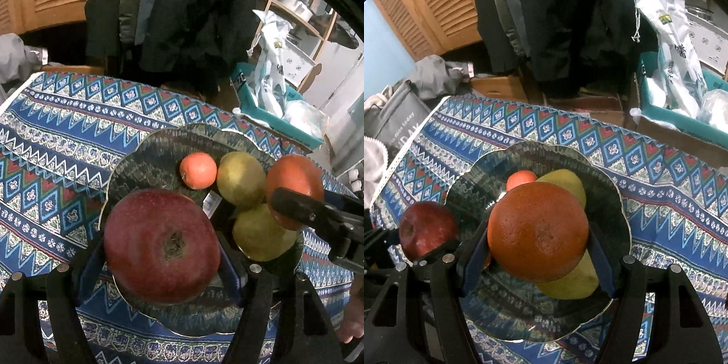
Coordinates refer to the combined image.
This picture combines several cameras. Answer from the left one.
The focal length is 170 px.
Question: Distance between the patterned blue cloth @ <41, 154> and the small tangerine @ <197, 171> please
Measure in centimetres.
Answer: ~21.5 cm

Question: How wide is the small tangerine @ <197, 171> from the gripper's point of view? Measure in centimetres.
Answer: It measures about 4.5 cm.

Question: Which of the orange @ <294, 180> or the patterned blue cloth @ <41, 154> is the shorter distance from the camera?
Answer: Should be the orange.

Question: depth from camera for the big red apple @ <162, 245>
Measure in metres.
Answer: Close to 0.074 m.

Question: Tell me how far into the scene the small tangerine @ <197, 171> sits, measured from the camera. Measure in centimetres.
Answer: It's about 19.2 cm away.

